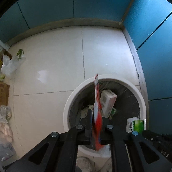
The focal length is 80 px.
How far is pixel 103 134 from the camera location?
67mm

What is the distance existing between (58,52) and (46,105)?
0.360 meters

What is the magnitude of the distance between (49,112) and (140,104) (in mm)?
442

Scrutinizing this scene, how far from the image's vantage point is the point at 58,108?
0.419m

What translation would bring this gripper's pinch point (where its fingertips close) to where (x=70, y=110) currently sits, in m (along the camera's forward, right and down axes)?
(0.069, -0.050, 0.023)

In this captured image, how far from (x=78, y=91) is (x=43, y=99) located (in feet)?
1.068

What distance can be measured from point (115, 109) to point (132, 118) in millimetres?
101

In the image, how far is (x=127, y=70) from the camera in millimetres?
486

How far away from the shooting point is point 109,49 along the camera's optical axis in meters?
0.519

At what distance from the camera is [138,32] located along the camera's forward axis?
343 mm

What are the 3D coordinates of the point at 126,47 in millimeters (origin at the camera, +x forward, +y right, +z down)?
(529, 312, -308)

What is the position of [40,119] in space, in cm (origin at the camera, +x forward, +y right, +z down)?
(39.6, -27.4, 19.4)

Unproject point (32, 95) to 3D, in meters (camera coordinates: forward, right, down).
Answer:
(0.426, -0.344, 0.055)

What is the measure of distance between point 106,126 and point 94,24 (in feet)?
2.494

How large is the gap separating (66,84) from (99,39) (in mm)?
415

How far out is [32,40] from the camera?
53.0cm

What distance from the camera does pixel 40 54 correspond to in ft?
1.622

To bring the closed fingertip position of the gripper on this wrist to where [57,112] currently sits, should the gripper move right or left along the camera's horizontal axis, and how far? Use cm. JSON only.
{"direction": "left", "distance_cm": 17.0}

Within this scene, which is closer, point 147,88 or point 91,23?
point 147,88

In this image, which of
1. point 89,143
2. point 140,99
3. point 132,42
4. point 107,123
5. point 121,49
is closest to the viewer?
point 89,143

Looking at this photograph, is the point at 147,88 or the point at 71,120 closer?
the point at 71,120

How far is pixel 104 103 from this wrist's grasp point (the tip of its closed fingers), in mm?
159

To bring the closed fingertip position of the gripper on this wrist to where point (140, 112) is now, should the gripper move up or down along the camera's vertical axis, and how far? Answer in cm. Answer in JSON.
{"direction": "down", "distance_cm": 4.4}

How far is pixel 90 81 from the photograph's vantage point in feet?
0.707

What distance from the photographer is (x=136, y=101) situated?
0.720ft

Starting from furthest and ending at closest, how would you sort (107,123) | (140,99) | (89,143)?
(140,99)
(107,123)
(89,143)

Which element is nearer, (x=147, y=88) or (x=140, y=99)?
(x=140, y=99)
